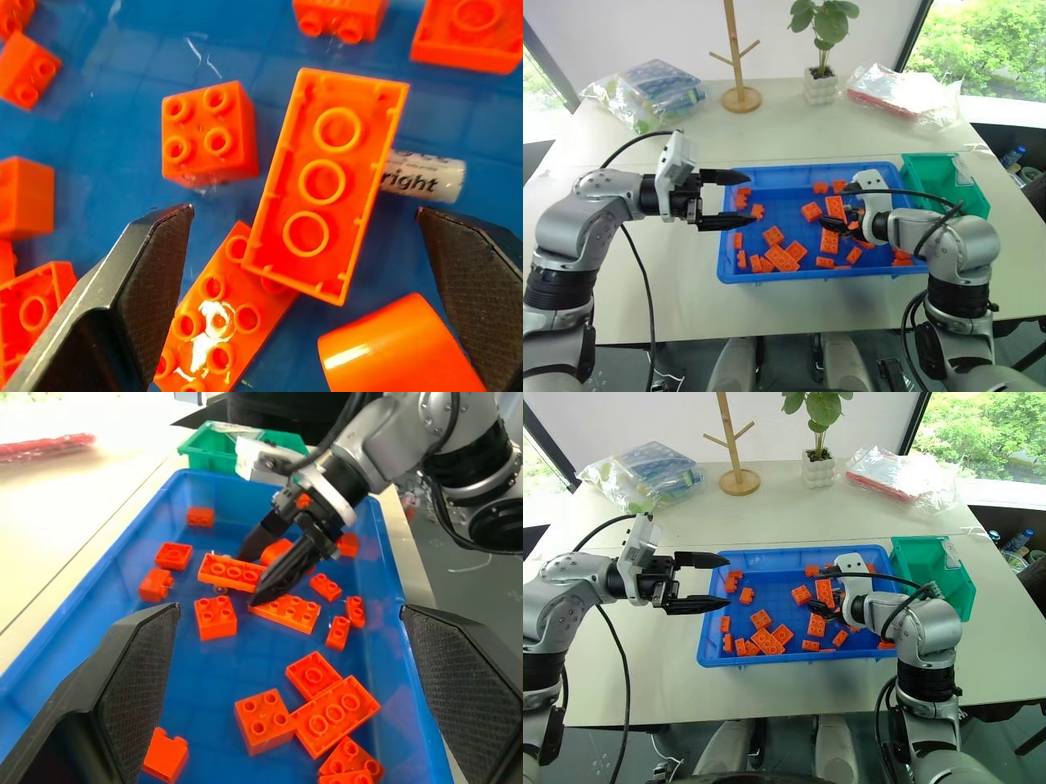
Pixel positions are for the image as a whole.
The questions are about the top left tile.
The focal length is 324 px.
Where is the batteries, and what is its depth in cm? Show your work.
Pixel: (422, 176)
Opposite edges: (420, 197), (427, 155)
Apparent span = √((427 − 420)² + (197 − 155)²) = 43 px
Physical span ≈ 1.3 cm
Distance = focal length × physical span ÷ apparent span = 324 × 1.3 ÷ 43 = 9.8 cm
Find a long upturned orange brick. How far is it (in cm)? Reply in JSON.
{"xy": [327, 183], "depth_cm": 9.1}
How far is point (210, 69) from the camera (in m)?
0.14
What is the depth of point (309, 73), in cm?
9.4
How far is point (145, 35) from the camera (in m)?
0.16
